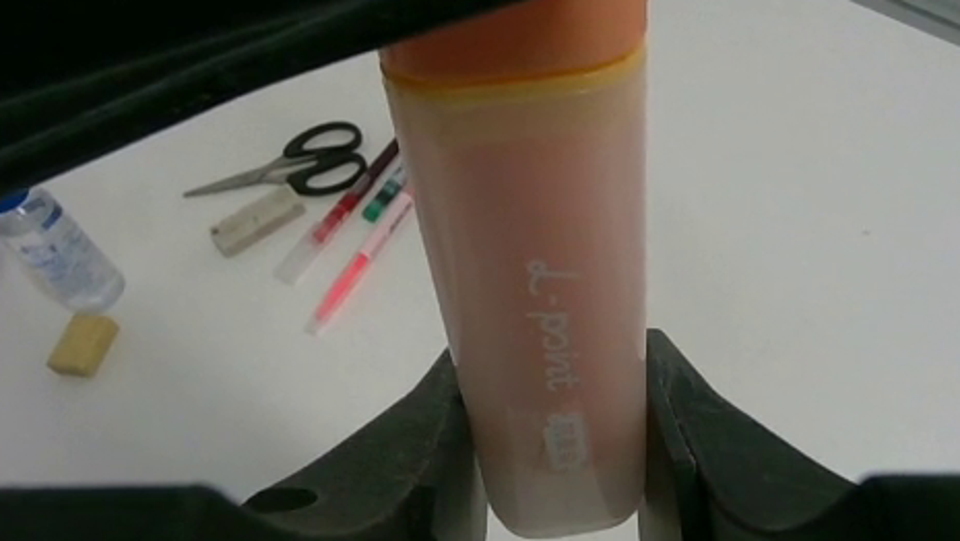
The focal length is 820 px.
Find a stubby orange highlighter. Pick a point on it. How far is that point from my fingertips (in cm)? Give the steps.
Where the fingertips would meet: pixel (563, 350), depth ≈ 14.9 cm
Stubby orange highlighter: pixel (519, 102), depth ≈ 7.3 cm
Forward = object depth - fingertip depth = 7.3 - 14.9 = -7.6 cm
Right of the fingertips ≈ -0.3 cm
Down from the fingertips ≈ -3.4 cm
Straight-line distance = sqrt(forward^2 + right^2 + down^2) = sqrt((-7.6)^2 + (-0.3)^2 + (-3.4)^2) = 8.3 cm
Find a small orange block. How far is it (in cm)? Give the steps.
Position in the image: (89, 335)
Edge pixels: (68, 374), (98, 315)
Apparent span = sqrt((98 - 68)^2 + (374 - 315)^2) = 66 px
True span ≈ 3.5 cm
Depth = focal length * true span / apparent span = 820 * 3.5 / 66 = 43.5 cm
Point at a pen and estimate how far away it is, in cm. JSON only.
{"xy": [323, 232], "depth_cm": 48.6}
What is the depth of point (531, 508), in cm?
11.7
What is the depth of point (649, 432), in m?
0.108
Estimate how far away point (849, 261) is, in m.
0.461
